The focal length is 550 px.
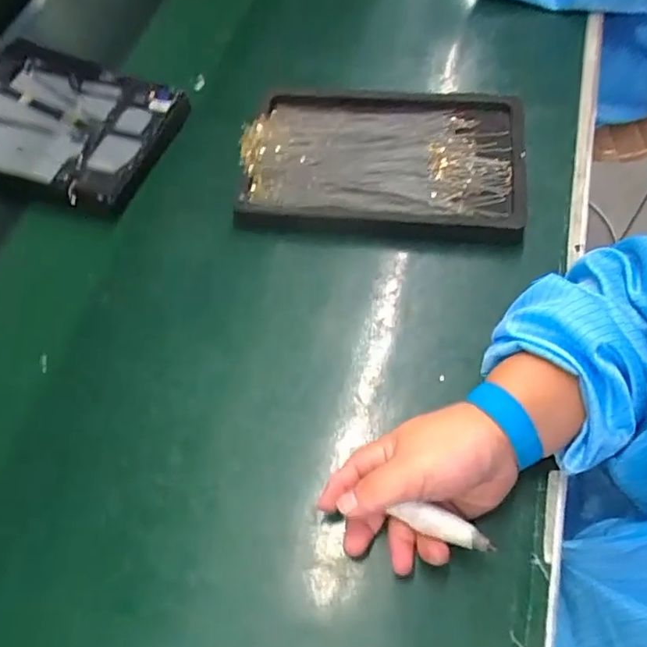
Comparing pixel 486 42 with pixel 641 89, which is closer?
pixel 486 42

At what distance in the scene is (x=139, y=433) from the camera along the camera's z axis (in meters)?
0.402

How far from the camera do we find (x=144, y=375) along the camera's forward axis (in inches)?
16.73

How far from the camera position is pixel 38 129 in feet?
1.863

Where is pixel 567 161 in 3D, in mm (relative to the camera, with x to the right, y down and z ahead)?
(214, -141, 474)

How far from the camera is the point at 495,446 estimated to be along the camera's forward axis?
313 millimetres

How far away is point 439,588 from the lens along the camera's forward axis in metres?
0.338

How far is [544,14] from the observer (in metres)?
0.552

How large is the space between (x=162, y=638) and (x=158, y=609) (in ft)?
0.056

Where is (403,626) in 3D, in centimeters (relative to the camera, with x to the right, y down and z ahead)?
(5.0, 18.7, 33.2)

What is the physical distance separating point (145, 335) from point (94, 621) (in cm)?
20.4

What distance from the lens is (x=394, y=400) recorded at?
404mm

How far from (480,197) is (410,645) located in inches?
13.37

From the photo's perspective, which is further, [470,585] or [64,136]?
[64,136]

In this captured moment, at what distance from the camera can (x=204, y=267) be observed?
46.1 centimetres

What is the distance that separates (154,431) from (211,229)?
0.581 ft

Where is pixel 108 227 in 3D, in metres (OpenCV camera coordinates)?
(-0.199, -0.089, 0.512)

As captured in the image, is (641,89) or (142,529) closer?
(142,529)

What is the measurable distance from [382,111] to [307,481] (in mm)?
346

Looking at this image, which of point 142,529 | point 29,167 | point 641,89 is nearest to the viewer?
point 142,529

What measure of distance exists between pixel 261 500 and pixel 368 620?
104 millimetres

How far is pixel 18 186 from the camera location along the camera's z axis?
1.845ft

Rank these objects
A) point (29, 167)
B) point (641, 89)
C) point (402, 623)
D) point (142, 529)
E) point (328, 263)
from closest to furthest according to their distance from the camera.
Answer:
point (402, 623) → point (142, 529) → point (328, 263) → point (29, 167) → point (641, 89)
